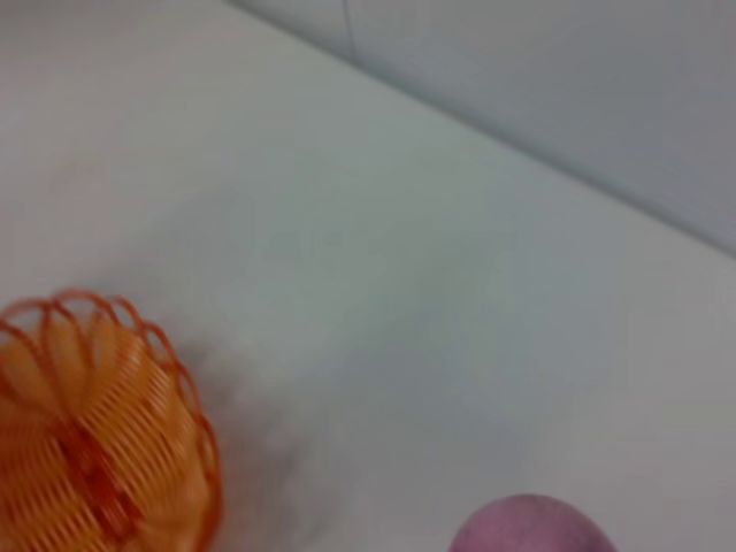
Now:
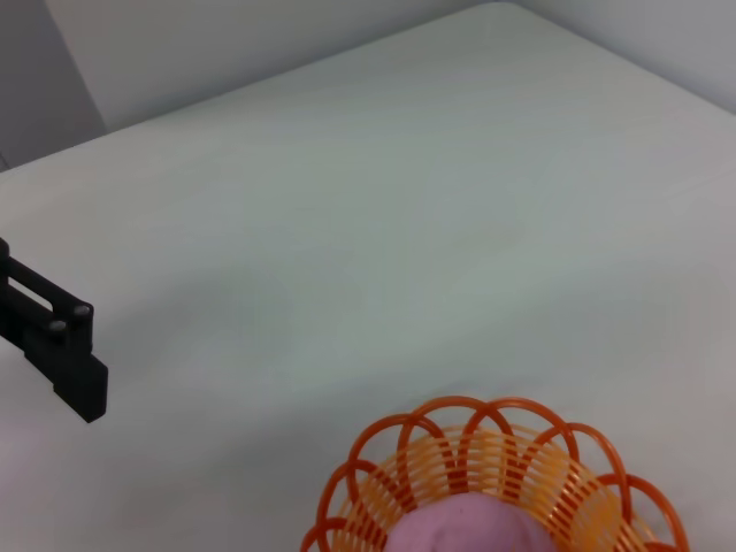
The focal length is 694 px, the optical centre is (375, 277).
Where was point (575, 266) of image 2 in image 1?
[151, 185]
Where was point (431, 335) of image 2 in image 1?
[33, 266]
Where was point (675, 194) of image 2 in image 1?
[229, 113]
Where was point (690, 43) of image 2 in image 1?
out of view
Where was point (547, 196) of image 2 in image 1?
[132, 130]
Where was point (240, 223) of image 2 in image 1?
out of view
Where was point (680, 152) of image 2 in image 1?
[235, 76]
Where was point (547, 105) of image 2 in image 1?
[134, 48]
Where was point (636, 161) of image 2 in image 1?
[202, 89]
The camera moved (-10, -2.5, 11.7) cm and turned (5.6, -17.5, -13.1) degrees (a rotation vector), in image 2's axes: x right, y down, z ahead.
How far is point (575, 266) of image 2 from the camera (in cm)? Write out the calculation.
Same point in image 1: (151, 185)
Lens distortion: small
With the camera's turn undone = (151, 185) rotated by (-5.6, 17.5, 13.1) degrees = (387, 234)
Disparity in x = 387 − 575 = -188 px
Pixels from centre = 387 − 375 = 12 px
Depth = (focal length × move right − pixels from centre × move ahead) ÷ disparity = (694 × (-10) − 12 × 11.7) ÷ (-188) = (-6940 − 140.4) ÷ (-188) = -7080.4 ÷ (-188) = 37.7 cm
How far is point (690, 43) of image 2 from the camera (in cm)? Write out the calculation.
Same point in image 1: out of view, so can't triangulate
Depth ≈ 47.9 cm
